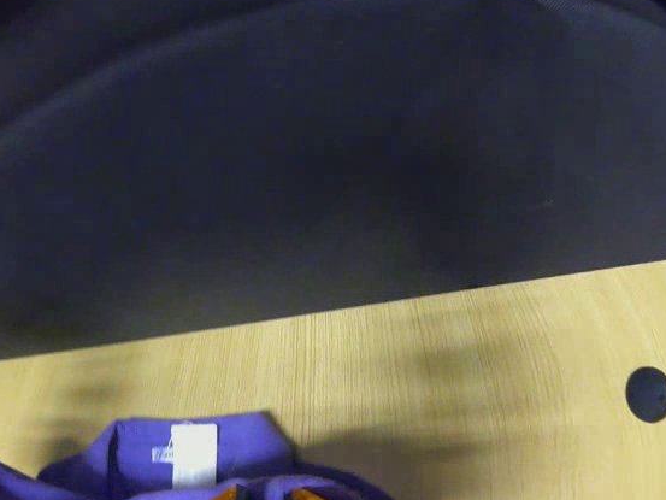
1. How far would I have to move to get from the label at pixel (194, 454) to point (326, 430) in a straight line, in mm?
Around 125 mm
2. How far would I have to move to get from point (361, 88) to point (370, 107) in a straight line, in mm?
Around 12 mm
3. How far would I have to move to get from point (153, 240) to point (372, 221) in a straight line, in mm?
Around 139 mm
